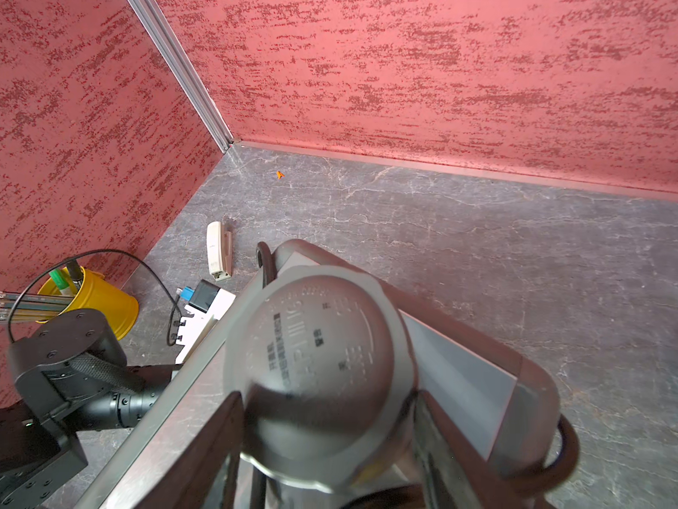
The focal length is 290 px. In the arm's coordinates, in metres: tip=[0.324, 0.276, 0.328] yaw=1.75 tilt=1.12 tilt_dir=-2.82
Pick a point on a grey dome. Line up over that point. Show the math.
Grey dome: at (319, 350)
Where the gripper would land: (326, 411)
Offset right in the picture ≈ 0.002 m
Offset up in the picture ≈ 0.013 m
Picture right, in the arm's axes = (cos(yaw), sin(yaw)) = (cos(1.75), sin(1.75)) = (-0.178, 0.984)
Picture up, in the arm's axes = (-sin(yaw), cos(yaw)) = (-0.984, -0.178)
Move = offset right × picture right + offset up × picture up = 0.002 × (-0.178, 0.984) + 0.013 × (-0.984, -0.178) = (-0.013, 0.000) m
Target = tip + move = (0.324, 0.276) + (-0.013, 0.000) = (0.311, 0.276) m
Length of the move = √((-0.013)² + 0.000²) = 0.013 m
Lined up before moving (within 0.02 m)? 0.013 < 0.02, so yes
